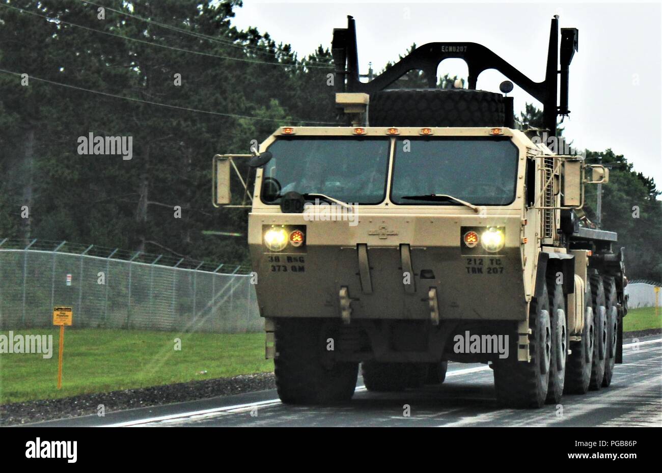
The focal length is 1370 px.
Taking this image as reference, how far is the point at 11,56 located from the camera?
2231 inches

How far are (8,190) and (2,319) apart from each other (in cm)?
2475

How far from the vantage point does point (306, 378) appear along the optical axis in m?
16.7

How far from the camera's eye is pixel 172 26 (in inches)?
2435

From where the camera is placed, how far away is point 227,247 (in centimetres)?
5838

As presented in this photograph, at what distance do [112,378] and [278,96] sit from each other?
166ft

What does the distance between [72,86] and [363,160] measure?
4449 centimetres

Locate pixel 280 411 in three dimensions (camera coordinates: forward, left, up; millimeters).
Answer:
(15977, 586, -2045)

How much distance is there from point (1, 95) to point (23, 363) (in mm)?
31298

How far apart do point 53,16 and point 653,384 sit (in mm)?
42373

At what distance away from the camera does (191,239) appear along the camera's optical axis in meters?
61.8

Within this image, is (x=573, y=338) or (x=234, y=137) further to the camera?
(x=234, y=137)

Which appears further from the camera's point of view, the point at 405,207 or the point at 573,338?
the point at 573,338

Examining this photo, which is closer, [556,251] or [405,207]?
[405,207]

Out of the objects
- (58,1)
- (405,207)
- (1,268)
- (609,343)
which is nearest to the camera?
(405,207)

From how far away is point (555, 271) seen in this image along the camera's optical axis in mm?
17828

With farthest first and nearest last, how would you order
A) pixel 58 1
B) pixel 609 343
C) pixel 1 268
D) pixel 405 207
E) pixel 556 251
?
pixel 58 1, pixel 1 268, pixel 609 343, pixel 556 251, pixel 405 207

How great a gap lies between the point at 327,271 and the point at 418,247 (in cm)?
113

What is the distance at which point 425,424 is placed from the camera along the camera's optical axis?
1466cm

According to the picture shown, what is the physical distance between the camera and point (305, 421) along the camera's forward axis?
48.5 feet

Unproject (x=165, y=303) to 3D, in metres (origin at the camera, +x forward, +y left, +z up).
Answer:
(39.81, 4.81, -1.96)

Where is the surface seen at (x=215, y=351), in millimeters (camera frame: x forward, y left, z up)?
(32812, 2766, -2760)

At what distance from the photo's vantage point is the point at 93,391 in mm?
20031
